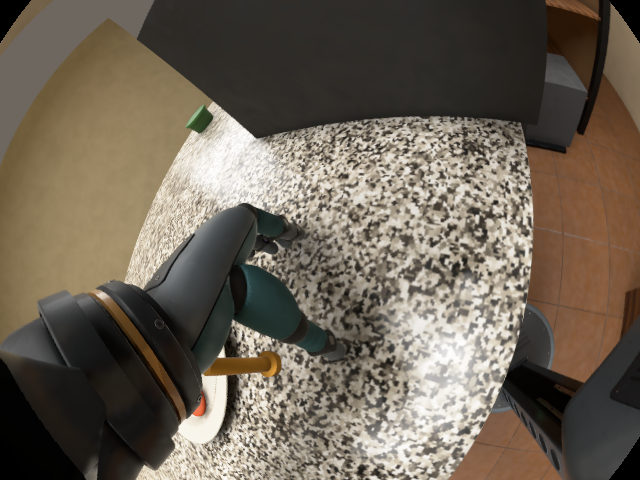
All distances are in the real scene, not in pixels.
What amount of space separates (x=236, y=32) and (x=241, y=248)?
247 millimetres

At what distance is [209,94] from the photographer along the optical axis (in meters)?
0.283

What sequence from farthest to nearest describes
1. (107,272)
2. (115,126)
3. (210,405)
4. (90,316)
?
(107,272)
(115,126)
(210,405)
(90,316)

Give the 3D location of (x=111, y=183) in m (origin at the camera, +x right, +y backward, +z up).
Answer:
(-4.657, -3.420, 1.262)

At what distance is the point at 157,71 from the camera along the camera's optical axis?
3456 mm

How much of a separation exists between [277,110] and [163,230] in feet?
1.491

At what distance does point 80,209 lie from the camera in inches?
113.34

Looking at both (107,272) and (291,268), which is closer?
(291,268)

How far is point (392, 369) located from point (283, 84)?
32.8 cm

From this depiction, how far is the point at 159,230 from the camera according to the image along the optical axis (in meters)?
0.536

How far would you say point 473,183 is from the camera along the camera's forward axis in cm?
16.6

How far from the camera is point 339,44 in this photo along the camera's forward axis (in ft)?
0.532

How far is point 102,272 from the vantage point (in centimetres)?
347.5

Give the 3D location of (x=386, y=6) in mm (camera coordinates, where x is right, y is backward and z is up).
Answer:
(54, -107, 189)

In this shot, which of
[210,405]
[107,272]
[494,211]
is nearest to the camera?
[494,211]

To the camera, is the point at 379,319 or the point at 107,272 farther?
the point at 107,272

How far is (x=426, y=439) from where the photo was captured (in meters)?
0.111

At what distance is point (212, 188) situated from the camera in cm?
41.6

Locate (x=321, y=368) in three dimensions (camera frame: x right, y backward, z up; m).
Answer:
(0.001, -0.179, -0.114)

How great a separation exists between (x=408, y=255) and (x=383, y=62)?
0.614 feet

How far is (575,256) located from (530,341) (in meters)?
0.580

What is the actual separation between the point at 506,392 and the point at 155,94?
689.8 cm
